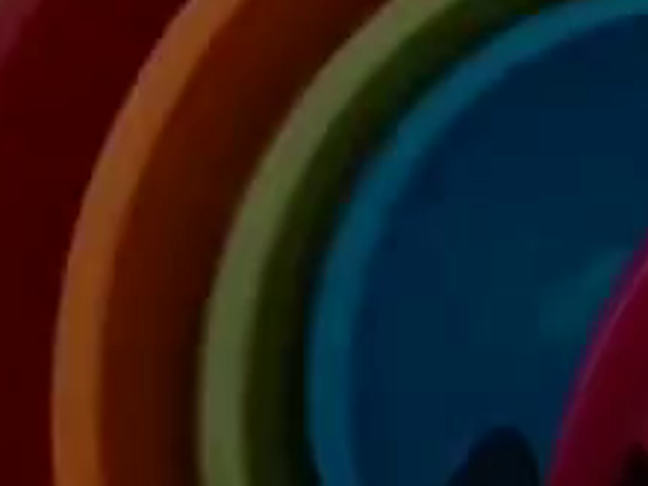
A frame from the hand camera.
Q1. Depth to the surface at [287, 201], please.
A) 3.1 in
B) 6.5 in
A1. B)

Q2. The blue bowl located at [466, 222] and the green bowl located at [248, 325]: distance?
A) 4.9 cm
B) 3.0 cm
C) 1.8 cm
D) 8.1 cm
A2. A)

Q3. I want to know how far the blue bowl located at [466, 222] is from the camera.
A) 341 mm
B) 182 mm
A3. B)

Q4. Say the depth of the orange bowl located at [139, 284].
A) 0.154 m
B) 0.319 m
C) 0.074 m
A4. A)

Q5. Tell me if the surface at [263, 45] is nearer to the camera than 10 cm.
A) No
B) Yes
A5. A)

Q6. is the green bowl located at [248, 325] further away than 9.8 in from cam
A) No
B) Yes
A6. A)

